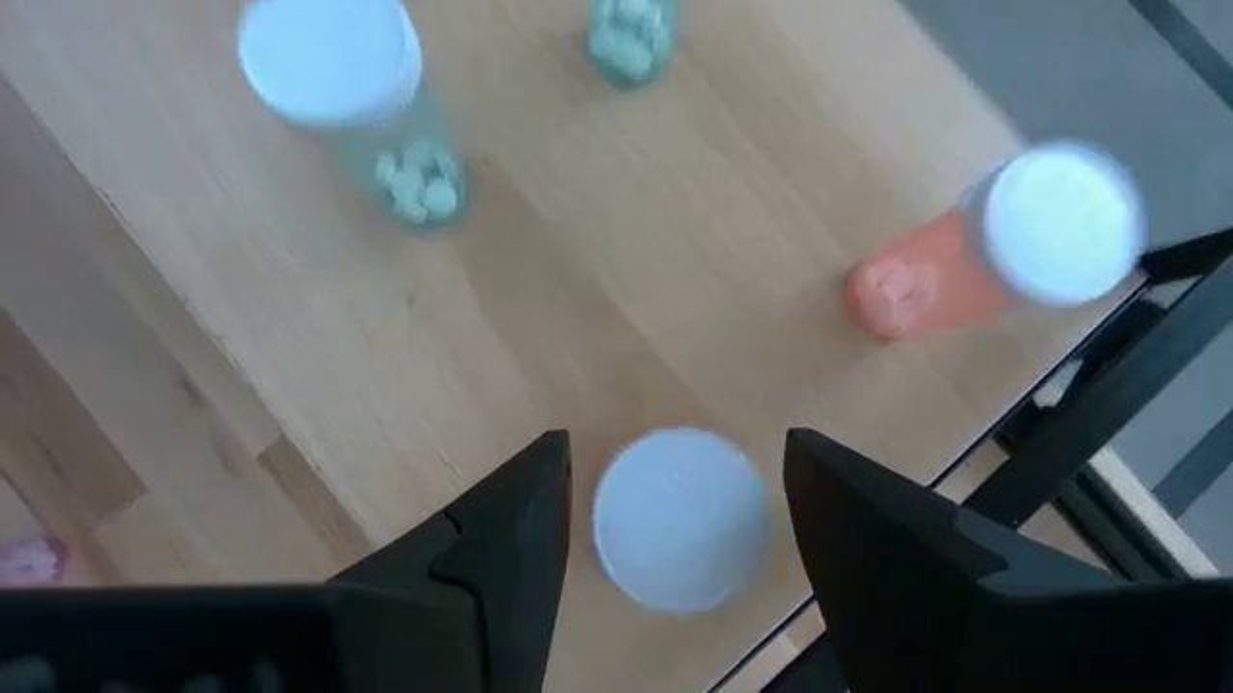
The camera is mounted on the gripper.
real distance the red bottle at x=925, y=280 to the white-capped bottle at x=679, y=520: 8.2 centimeters.
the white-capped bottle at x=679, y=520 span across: 2.5 centimeters.
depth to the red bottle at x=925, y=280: 13.4 centimeters.
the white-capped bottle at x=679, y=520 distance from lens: 9.0 centimeters.
